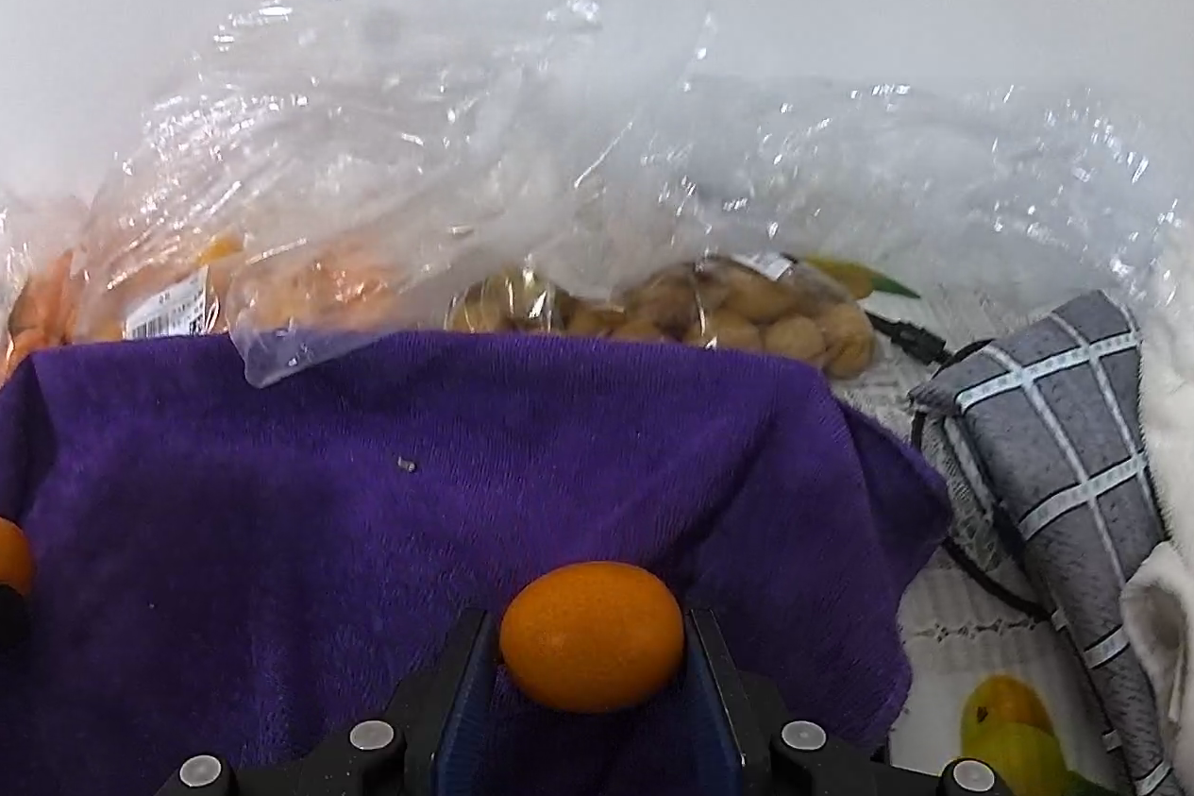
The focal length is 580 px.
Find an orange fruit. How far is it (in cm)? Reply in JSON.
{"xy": [594, 637], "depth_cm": 10.2}
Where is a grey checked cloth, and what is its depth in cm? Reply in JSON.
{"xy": [1034, 416], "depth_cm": 13.9}
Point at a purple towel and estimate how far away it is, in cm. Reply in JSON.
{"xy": [247, 561], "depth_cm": 14.6}
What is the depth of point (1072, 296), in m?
0.16
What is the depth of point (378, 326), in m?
0.16
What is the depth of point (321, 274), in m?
0.17
